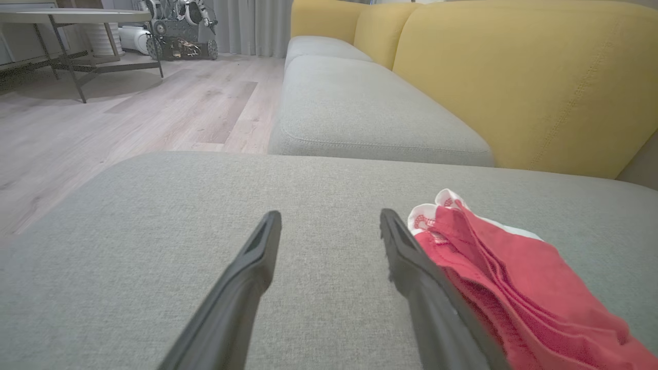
Prompt: What depth does the camera see the point at x=302, y=13 at?
A) 123.3 cm
B) 237.8 cm
Response: B

Prompt: Looking at this photo, would you say the point at x=369, y=145 is nearer to the camera than the point at x=213, y=110?
A) No
B) Yes
Response: B

Prompt: Guess how far the point at x=472, y=33 is from the lens.
A) 78.8 cm
B) 127.7 cm
C) 48.6 cm
D) 207.0 cm
Response: A

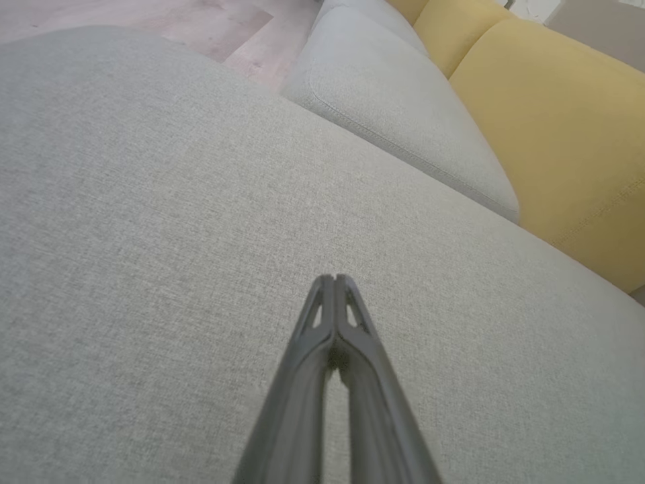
Prompt: What depth does the camera see the point at x=634, y=428 at?
A) 27.5 cm
B) 61.7 cm
C) 92.4 cm
D) 41.2 cm
Response: A

Prompt: Looking at this photo, would you say the point at x=46, y=456 is nearer to the camera than the point at x=609, y=78?
A) No
B) Yes
Response: B

Prompt: Guess how far the point at x=580, y=47 is from the lens.
A) 20.5 cm
B) 9.9 cm
C) 42.4 cm
D) 87.4 cm
Response: D

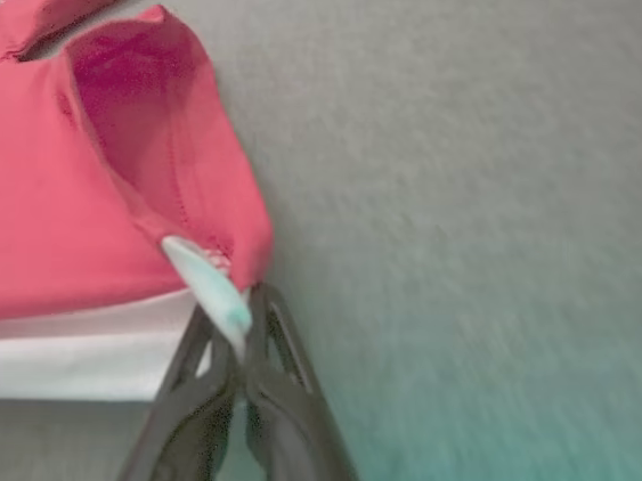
Prompt: What depth does the camera see the point at x=550, y=202 at?
A) 24.5 cm
B) 12.9 cm
Response: B

Prompt: Looking at this photo, would you say the point at x=466, y=154 is nearer to the camera than the point at x=27, y=352?
A) No
B) Yes
Response: A

Prompt: Guess how far the point at x=76, y=10 is from the lens.
A) 26.3 cm
B) 13.2 cm
Response: A

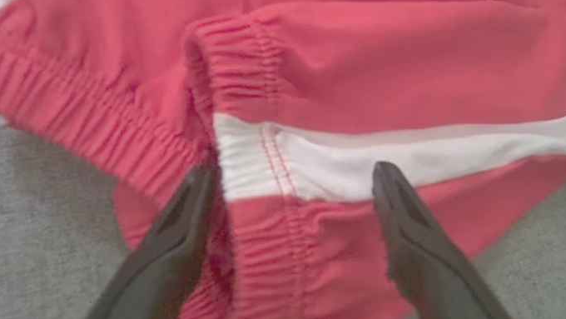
Prompt: What depth does the camera see the point at x=141, y=91 at?
A) 6.0 cm
B) 22.5 cm
C) 3.1 cm
D) 11.7 cm
Response: D

Prompt: Looking at this photo, would you say the point at x=202, y=178 is nearer to the camera than the point at x=172, y=302?
A) Yes
B) No
Response: B

Prompt: Guess how far the point at x=114, y=5 is from the lens.
A) 6.6 cm
B) 12.0 cm
Response: B

